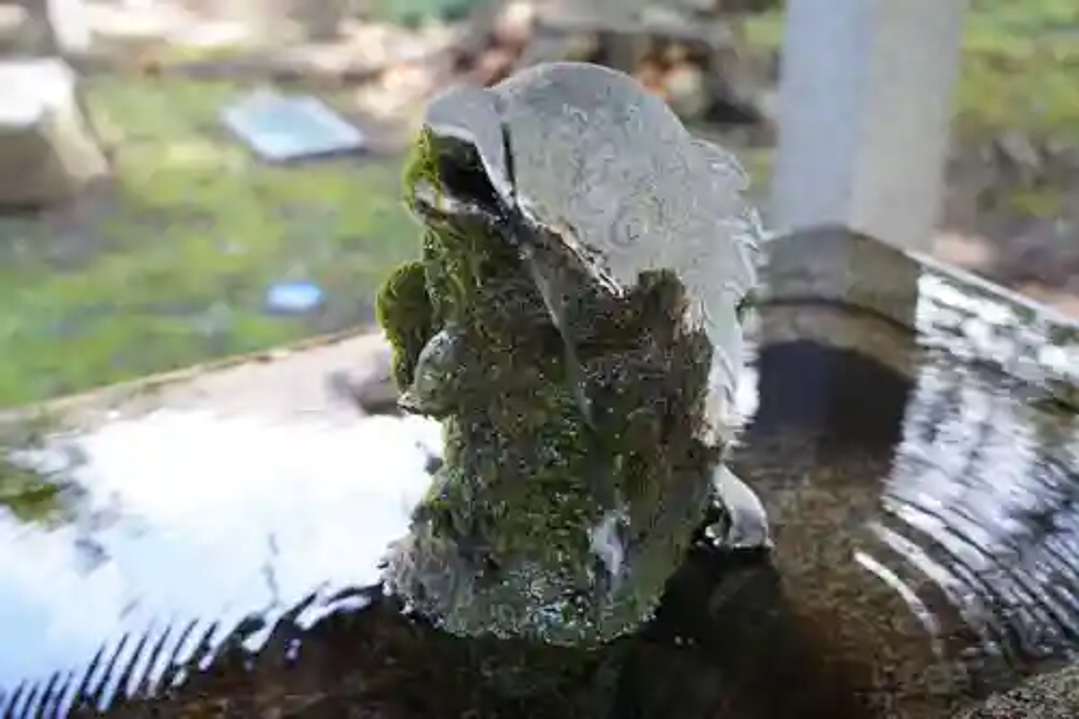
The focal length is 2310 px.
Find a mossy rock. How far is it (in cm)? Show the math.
Pixel: (542, 435)
Edges: (473, 158), (594, 642)
Apparent size = sqrt((594 - 473)**2 + (642 - 158)**2) = 499 px
Physical size ~ 30.0 cm
Depth = focal length * physical size / apparent size = 2310 * 30.0 / 499 = 138.9 cm
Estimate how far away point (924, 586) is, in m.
1.481
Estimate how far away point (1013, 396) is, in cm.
172.7
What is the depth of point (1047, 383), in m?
1.735
